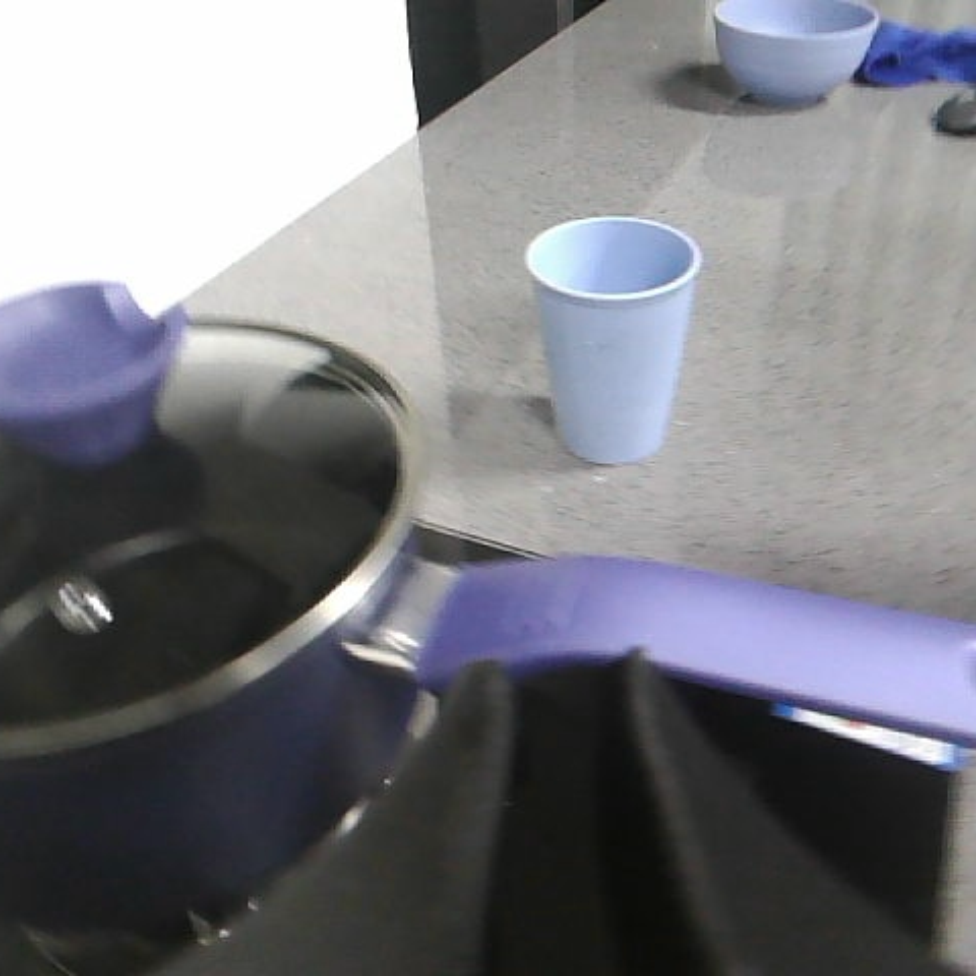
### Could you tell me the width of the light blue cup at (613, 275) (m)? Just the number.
0.068

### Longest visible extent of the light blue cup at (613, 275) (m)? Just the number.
0.126

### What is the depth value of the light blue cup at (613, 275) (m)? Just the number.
0.528

